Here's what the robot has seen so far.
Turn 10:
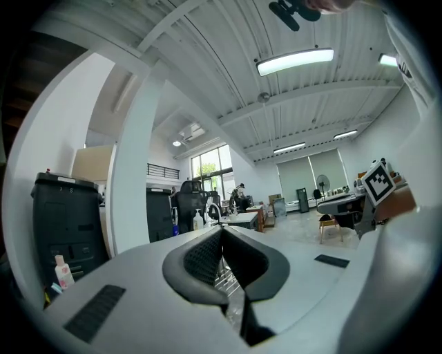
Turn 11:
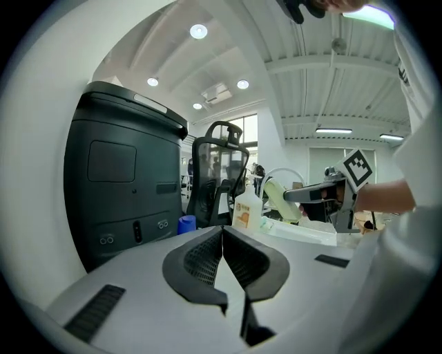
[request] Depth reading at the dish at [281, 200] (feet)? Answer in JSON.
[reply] {"result_ft": 0.7}
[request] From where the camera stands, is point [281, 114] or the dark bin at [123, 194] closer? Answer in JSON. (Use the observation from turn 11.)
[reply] {"result": "dark bin at [123, 194]"}
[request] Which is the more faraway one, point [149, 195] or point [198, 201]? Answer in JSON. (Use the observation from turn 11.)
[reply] {"result": "point [198, 201]"}
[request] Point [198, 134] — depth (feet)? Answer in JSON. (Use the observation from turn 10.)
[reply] {"result_ft": 21.0}
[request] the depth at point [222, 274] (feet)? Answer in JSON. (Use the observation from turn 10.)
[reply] {"result_ft": 3.3}
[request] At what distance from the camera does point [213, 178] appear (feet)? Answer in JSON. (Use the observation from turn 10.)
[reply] {"result_ft": 22.3}
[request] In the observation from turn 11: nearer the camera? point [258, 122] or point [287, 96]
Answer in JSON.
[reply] {"result": "point [287, 96]"}
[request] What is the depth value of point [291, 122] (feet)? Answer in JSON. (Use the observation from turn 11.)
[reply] {"result_ft": 8.4}
